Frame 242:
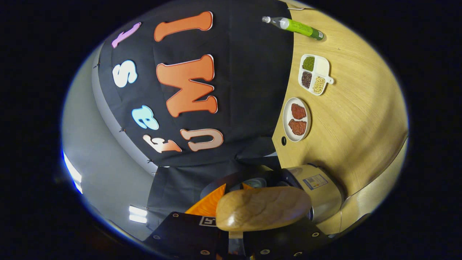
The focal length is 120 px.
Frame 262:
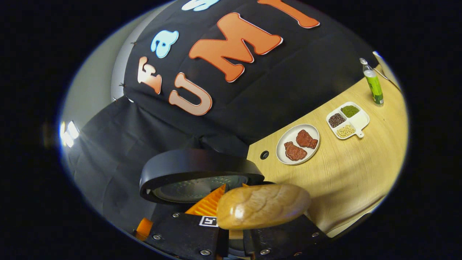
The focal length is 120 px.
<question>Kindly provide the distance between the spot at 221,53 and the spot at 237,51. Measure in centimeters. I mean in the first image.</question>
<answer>7.5 centimeters</answer>
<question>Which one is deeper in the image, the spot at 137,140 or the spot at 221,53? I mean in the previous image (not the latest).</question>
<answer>the spot at 137,140</answer>
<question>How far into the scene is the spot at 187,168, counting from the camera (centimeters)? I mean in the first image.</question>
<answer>117.1 centimeters</answer>
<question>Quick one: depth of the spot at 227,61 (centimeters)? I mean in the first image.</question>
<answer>46.2 centimeters</answer>
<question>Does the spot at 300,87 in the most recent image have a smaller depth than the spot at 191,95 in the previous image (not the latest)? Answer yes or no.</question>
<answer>yes</answer>
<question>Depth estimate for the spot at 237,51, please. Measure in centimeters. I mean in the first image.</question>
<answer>42.2 centimeters</answer>
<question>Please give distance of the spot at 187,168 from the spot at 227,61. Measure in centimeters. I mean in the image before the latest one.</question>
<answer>120.0 centimeters</answer>
